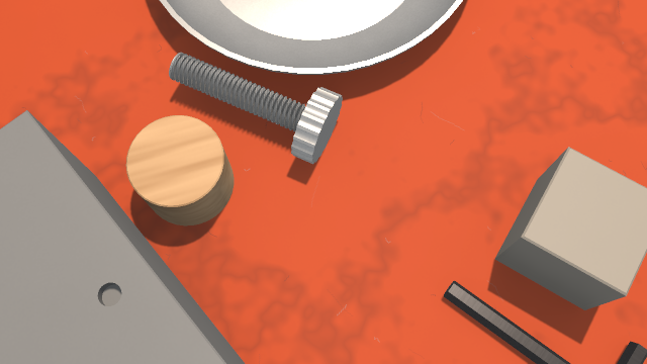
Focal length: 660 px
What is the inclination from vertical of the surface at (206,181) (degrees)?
90

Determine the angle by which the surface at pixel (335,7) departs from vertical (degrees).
90

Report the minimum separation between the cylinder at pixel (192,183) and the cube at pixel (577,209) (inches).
4.2

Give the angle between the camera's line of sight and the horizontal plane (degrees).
72

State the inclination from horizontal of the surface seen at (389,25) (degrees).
22

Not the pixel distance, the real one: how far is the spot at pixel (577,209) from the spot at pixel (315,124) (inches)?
3.8

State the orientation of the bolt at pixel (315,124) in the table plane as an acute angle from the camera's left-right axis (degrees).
25

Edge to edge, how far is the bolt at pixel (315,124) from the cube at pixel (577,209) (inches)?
3.1

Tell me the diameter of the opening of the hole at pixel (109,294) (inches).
0.3

